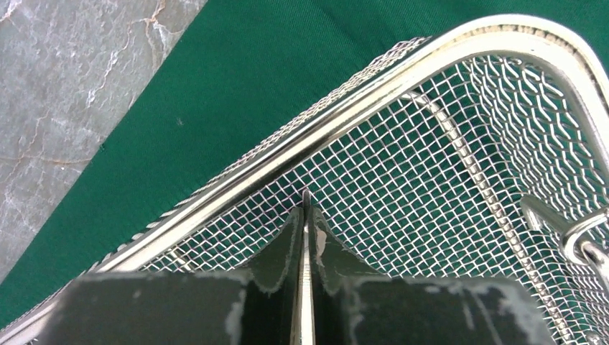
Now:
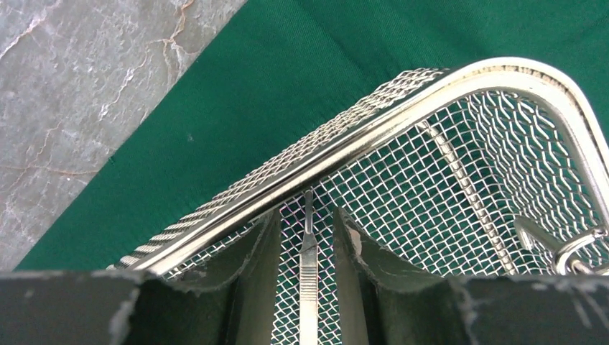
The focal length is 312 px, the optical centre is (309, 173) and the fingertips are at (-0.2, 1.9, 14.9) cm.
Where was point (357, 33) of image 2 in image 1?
[349, 2]
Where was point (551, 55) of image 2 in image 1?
[567, 17]
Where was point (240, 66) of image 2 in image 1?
[226, 44]
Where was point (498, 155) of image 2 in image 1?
[503, 130]
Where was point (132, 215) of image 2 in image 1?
[128, 203]
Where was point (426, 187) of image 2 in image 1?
[427, 166]
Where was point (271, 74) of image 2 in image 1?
[259, 51]
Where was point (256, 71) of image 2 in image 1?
[243, 49]
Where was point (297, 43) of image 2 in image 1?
[285, 16]
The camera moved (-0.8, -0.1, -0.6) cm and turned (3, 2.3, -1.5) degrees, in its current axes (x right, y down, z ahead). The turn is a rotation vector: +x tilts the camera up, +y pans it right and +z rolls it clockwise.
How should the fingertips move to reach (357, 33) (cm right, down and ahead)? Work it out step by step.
Same point in image 1: (349, 2)
Lens distortion: small
Without the rotation = (349, 2) rotated by (-3, -2.3, 1.5) degrees = (340, 24)
Disparity in x = 340 - 357 = -17 px
Pixels from centre = 340 - 309 = 31 px
Depth = (focal length × move right - pixels from centre × move ahead) / disparity = (312 × (-0.8) - 31 × (-0.6)) / (-17) = (-249.6 - (-18.6)) / (-17) = -231 / (-17) = 13.6 cm
Right of the camera = (x - centre x) × depth / focal length = (357 - 309) × 13.6 / 312 = 2.1 cm
Down from the camera = (y - centre y) × depth / focal length = (33 - 173) × 13.6 / 312 = -6.1 cm
From the fingertips = (right, down, depth) - fingertips = (2.1, -6.1, 13.6) - (-0.2, 1.9, 14.9) = (2.3, -8.0, -1.3) cm
Between the fingers? no
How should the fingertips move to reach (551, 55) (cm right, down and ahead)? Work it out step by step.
Same point in image 1: (567, 17)
Lens distortion: small
Without the rotation = (567, 17) rotated by (-3, -2.3, 1.5) degrees = (545, 48)
Disparity in y = 48 - 55 = -7 px, too small to triangulate
Depth ≈ 13.4 cm
Right of the camera ≈ 10.6 cm
Down from the camera ≈ -5.1 cm
From the fingertips = (right, down, depth) - fingertips = (10.6, -5.1, 13.4) - (-0.2, 1.9, 14.9) = (10.8, -7.0, -1.5) cm
Between the fingers? no
